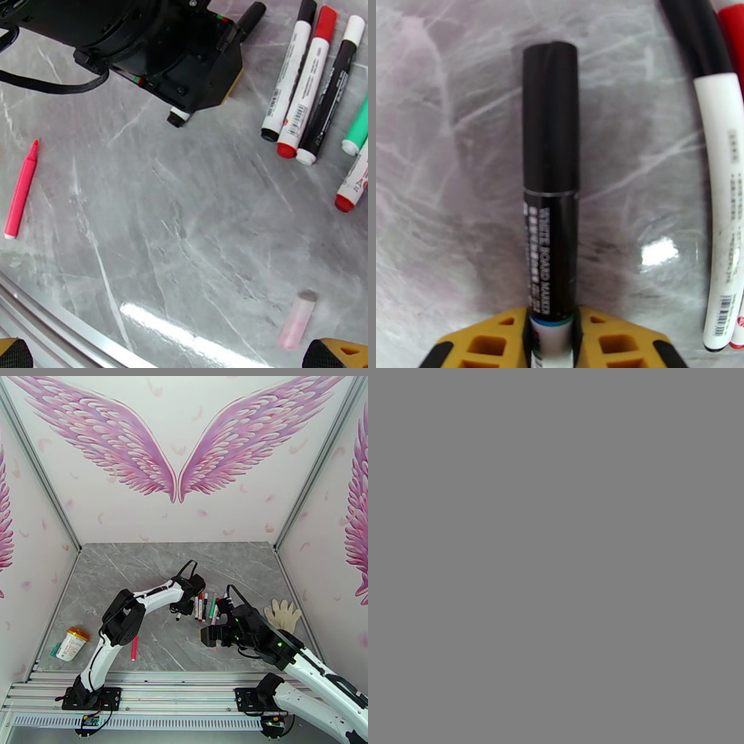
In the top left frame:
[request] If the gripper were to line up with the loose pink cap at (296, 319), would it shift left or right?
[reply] right
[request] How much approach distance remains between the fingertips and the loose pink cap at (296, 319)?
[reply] 8.6 centimetres
